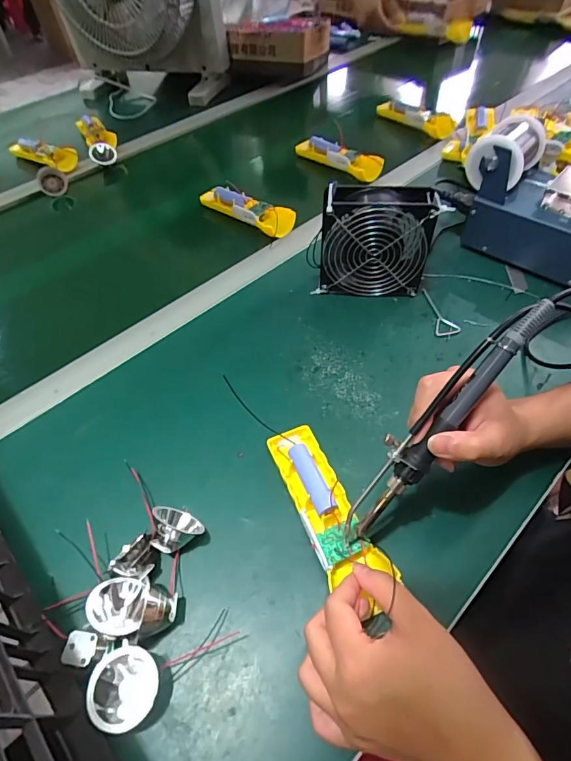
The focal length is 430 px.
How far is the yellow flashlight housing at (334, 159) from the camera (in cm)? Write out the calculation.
Endpoints: (295, 146), (381, 173)
Physical span: about 15.3 cm
Span in pixels = sqrt((381 - 295)^2 + (173 - 146)^2) = 90 px
Distance = focal length * physical span / span in pixels = 430 * 15.3 / 90 = 73.1 cm
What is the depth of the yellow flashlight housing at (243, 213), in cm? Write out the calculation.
Endpoints: (200, 195), (293, 227)
Physical span: about 14.9 cm
Span in pixels = sqrt((293 - 200)^2 + (227 - 195)^2) = 98 px
Distance = focal length * physical span / span in pixels = 430 * 14.9 / 98 = 65.4 cm
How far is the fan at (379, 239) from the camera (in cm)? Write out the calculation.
Endpoints: (320, 239), (433, 239)
Physical span: about 13.0 cm
Span in pixels = 433 - 320 = 113 px
Distance = focal length * physical span / span in pixels = 430 * 13.0 / 113 = 49.5 cm
